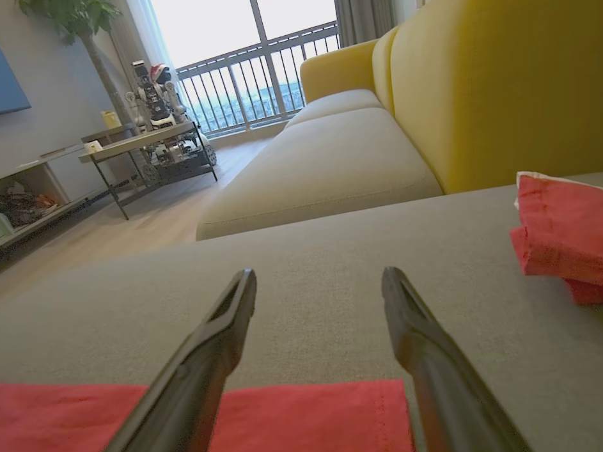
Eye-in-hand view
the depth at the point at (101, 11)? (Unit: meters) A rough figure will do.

about 3.0 m

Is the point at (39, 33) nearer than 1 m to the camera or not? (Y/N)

N

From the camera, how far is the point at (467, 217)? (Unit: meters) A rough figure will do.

about 0.4 m

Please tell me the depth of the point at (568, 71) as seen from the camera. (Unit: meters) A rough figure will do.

about 0.5 m

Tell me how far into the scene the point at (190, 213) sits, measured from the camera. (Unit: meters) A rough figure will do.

about 2.0 m

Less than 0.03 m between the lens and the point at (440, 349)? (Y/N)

N

